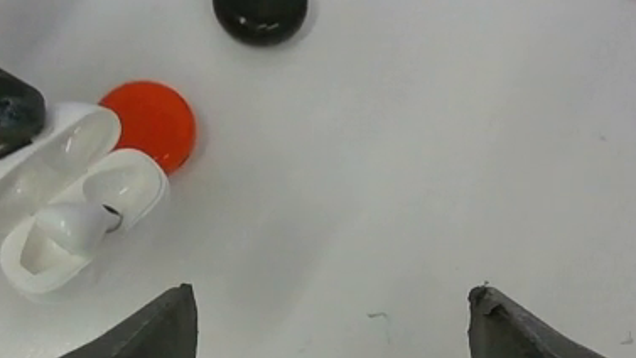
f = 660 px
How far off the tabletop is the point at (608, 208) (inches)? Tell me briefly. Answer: It's 0.0 inches up.
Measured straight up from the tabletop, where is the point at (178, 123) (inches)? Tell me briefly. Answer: It's 0.7 inches up.
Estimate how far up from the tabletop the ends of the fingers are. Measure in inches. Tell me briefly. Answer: The tips are 6.4 inches up.
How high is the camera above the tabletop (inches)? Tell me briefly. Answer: The camera is at 12.2 inches.
